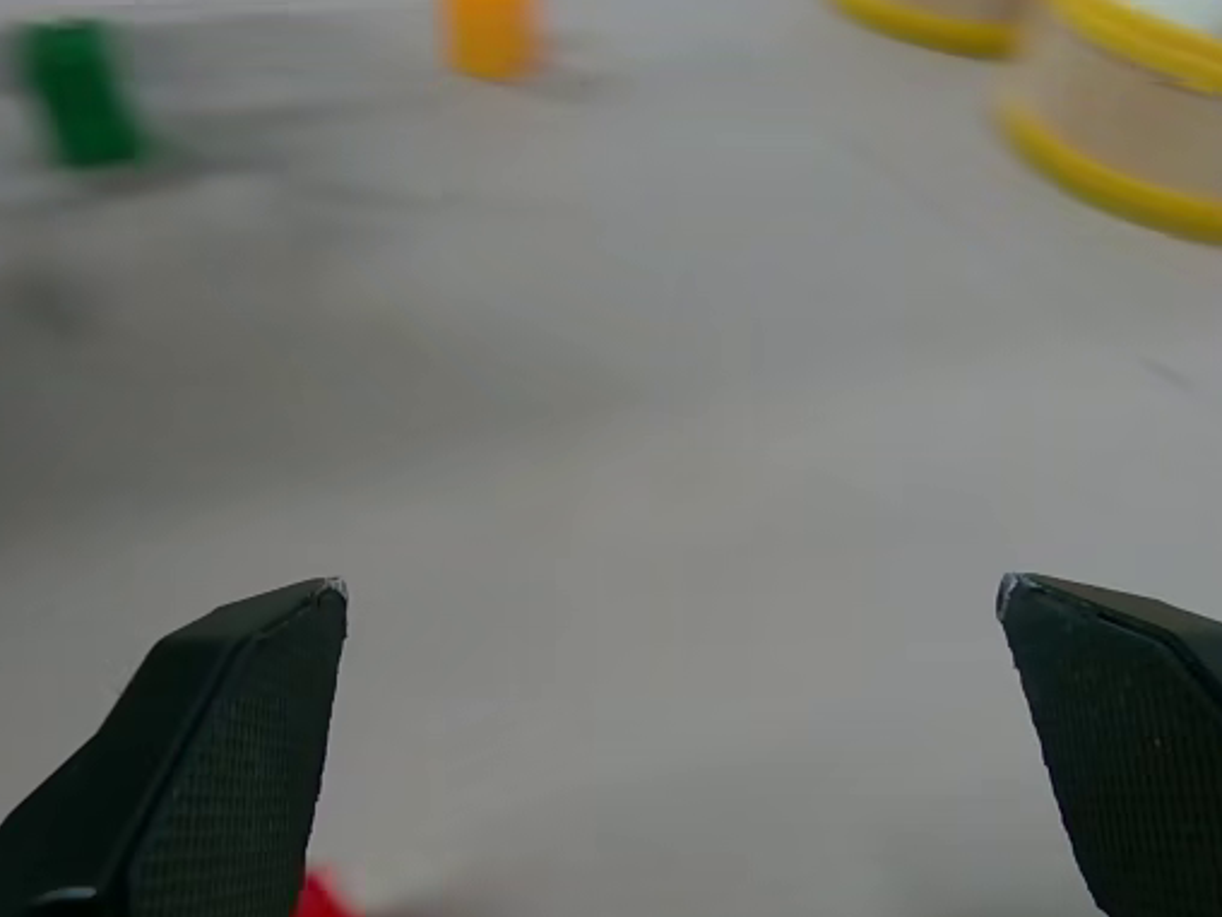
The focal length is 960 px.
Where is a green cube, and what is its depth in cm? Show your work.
Position in the image: (80, 90)
Opposite edges: (37, 109), (119, 81)
Apparent span = √((119 - 37)² + (109 - 81)²) = 87 px
Physical span ≈ 2.9 cm
Distance = focal length · physical span / apparent span = 960 · 2.9 / 87 = 32.0 cm
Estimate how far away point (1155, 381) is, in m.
0.285
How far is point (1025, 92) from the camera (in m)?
0.393
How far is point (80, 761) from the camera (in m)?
0.064
